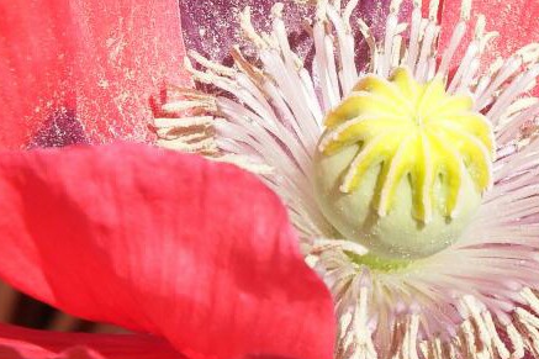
distance camera the yellow stigma disc
a: 15.5 centimeters
b: 33.5 centimeters
c: 49.2 centimeters
d: 22.7 centimeters
d
Estimate how far from the lens the surface at (352,159) is.
a: 41.0 centimeters
b: 23.0 centimeters
c: 12.9 centimeters
b
How far away from the viewer does the ring of stamen sit?
a: 24.9 centimeters
b: 16.5 centimeters
a
Give me the range from the camera to the surface at (359,41).
a: 26.0 centimeters
b: 47.2 centimeters
c: 85.7 centimeters
d: 14.4 centimeters
a
